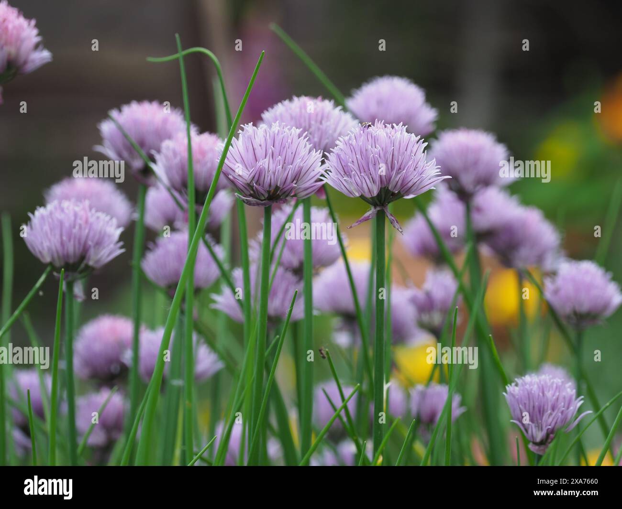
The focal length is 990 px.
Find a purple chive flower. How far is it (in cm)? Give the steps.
Pixel: (381, 167)
Edges: (327, 163), (448, 177)
Size in the image = √((448 - 327)² + (177 - 163)²) = 122 px
Physical size ≈ 3.5 cm
Depth = focal length × physical size / size in the image = 990 × 3.5 / 122 = 28.4 cm
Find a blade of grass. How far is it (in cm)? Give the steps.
Pixel: (190, 282)
Edges: (178, 33), (187, 459)
Size in the image = √((187 - 178)² + (459 - 33)²) = 426 px
Physical size ≈ 14.0 cm
Depth = focal length × physical size / size in the image = 990 × 14.0 / 426 = 32.5 cm
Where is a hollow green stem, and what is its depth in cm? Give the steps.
Pixel: (136, 302)
Edges: (128, 424), (139, 183)
Size in the image = √((139 - 128)² + (424 - 183)²) = 241 px
Physical size ≈ 9.1 cm
Depth = focal length × physical size / size in the image = 990 × 9.1 / 241 = 37.4 cm
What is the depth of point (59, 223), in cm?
31.6
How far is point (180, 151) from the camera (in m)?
0.34
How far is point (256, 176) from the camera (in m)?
0.29
